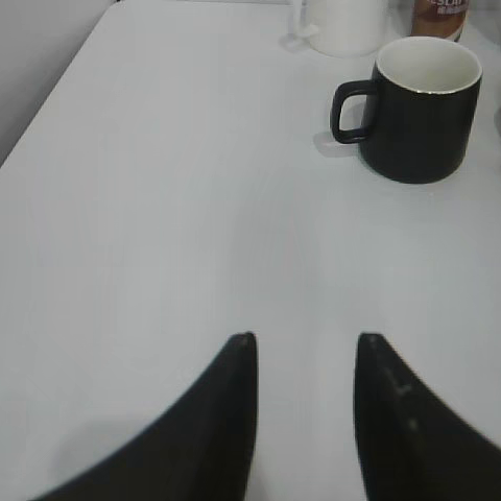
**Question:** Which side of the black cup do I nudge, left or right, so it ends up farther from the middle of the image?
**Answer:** Left

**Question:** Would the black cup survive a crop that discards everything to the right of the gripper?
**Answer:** No

